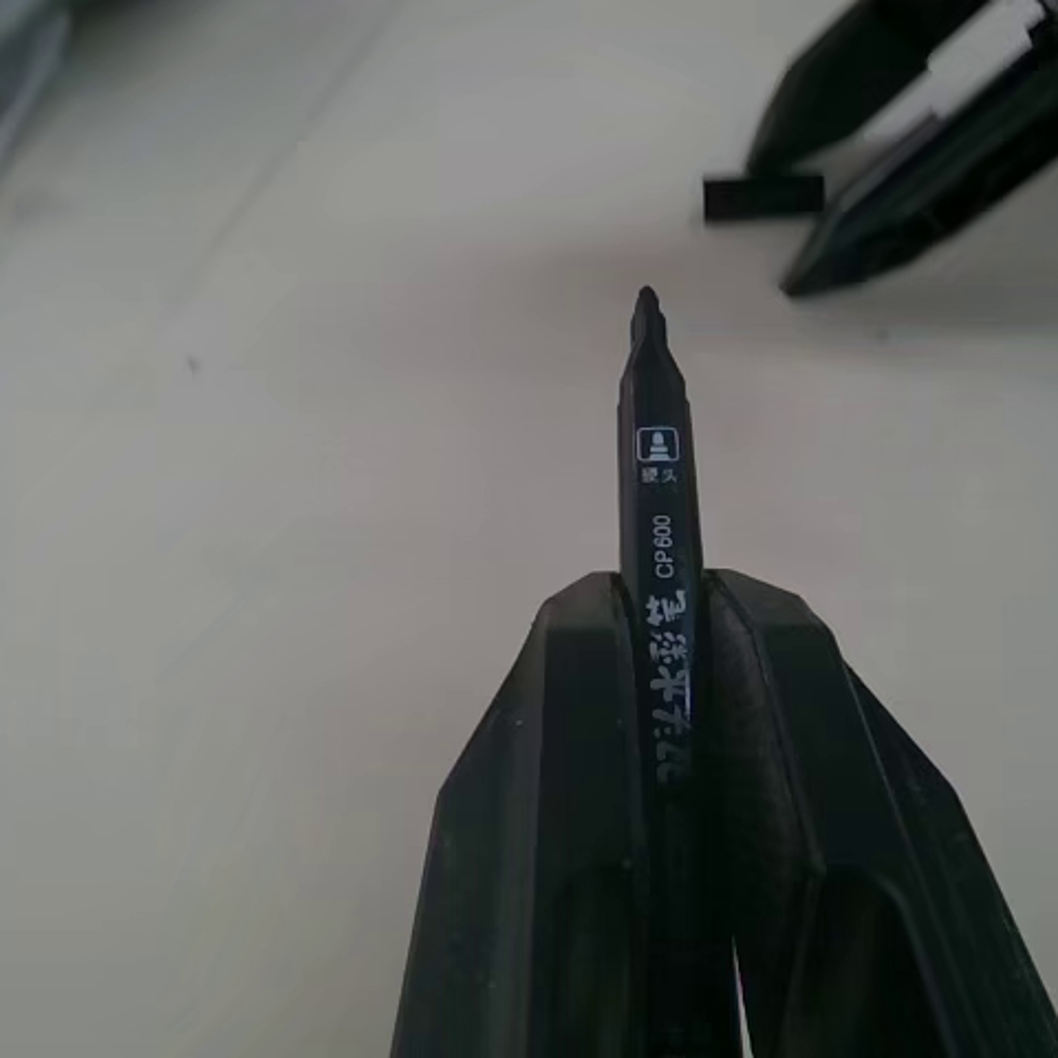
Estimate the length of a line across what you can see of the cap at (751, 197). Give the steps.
True span ~ 3.1 cm
Opposite edges: (705, 200), (824, 193)
Apparent span = sqrt((824 - 705)**2 + (200 - 193)**2) = 119 px
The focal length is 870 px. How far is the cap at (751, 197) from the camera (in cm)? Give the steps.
Distance from the camera = focal length * true span / apparent span = 870 * 3.1 / 119 = 22.7 cm
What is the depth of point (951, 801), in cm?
6.3
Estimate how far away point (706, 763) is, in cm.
7.8
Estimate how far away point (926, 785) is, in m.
0.064
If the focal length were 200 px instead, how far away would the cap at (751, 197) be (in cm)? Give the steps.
Distance from the camera = focal length * true span / apparent span = 200 * 3.1 / 119 = 5.2 cm
